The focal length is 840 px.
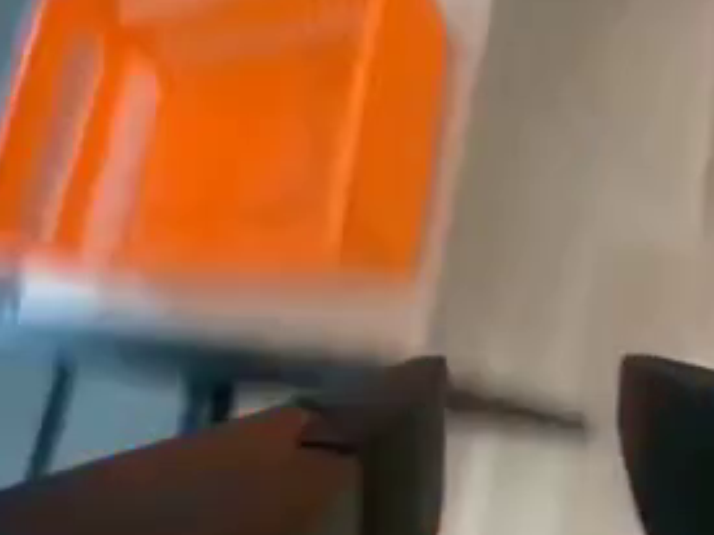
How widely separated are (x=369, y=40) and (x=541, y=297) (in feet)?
0.647

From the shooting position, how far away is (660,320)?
14.10 inches

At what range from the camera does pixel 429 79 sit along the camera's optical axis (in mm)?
265

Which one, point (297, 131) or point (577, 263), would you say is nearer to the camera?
point (297, 131)

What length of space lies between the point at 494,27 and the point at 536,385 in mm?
204

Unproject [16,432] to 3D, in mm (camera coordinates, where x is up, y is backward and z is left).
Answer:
(-285, -1526, 581)

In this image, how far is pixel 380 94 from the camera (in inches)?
9.41

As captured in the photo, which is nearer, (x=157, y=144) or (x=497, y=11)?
(x=157, y=144)

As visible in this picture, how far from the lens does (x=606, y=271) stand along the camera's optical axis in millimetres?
380

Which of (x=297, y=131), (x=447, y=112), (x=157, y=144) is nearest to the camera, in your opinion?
(x=447, y=112)

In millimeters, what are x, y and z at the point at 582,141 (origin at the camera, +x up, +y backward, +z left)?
(63, -407, -113)

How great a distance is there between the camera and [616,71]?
0.408 metres

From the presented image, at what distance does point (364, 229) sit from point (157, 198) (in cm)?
14.2

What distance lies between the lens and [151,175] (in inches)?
14.05

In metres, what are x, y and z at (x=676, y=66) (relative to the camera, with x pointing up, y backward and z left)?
(0.097, -0.389, -0.154)

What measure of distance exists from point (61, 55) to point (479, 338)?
8.73 inches

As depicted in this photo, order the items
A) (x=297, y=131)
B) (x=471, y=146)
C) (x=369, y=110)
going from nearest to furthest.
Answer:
(x=369, y=110), (x=297, y=131), (x=471, y=146)

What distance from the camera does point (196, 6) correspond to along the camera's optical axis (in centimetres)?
32.8

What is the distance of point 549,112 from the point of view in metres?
0.423

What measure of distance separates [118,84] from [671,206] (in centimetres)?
24.7

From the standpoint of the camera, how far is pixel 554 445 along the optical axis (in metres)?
0.370

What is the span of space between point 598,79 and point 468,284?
0.123 metres

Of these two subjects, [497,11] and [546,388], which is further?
[497,11]
